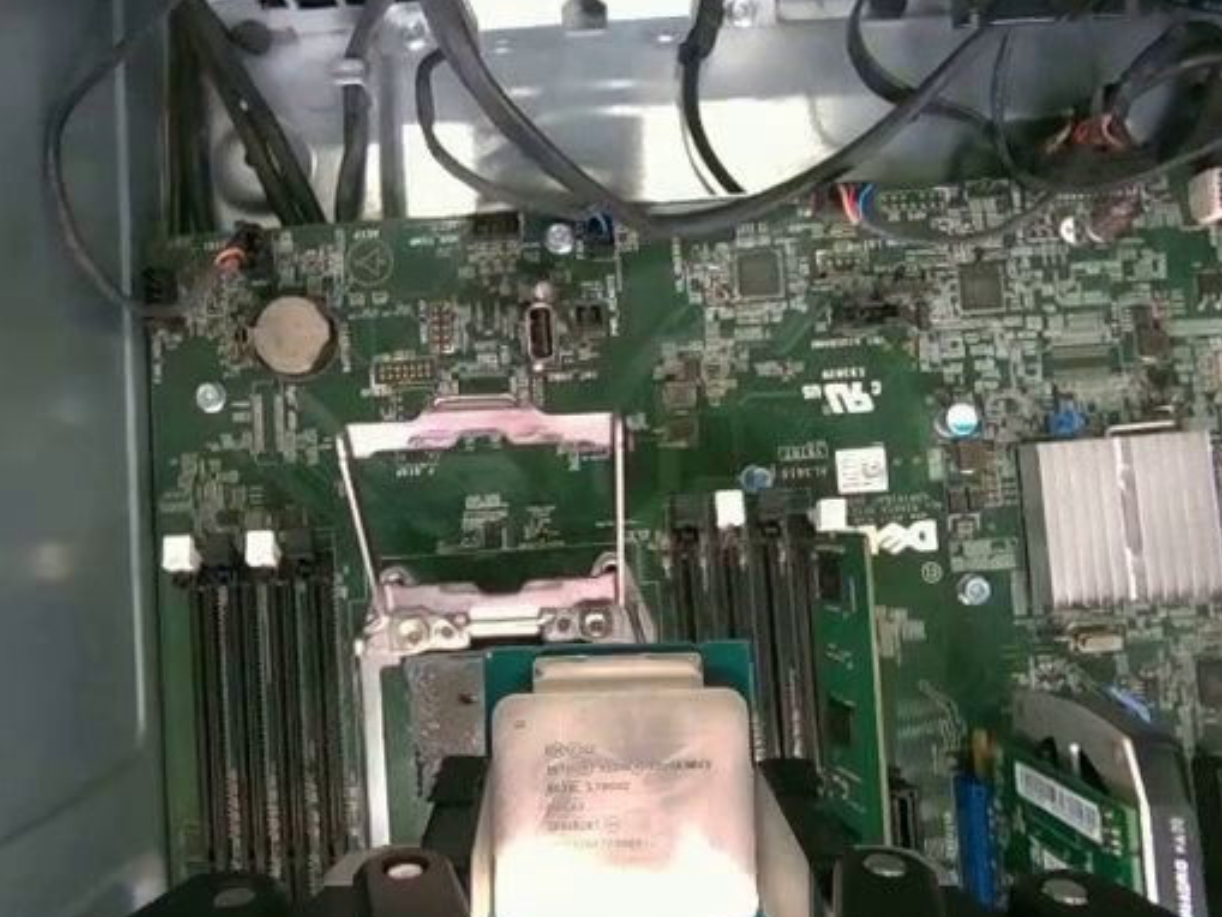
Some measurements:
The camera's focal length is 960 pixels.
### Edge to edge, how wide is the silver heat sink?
About 1.9 inches.

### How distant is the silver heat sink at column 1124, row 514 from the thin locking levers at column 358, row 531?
About 7.5 inches.

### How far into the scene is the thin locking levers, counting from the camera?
About 9.2 inches.

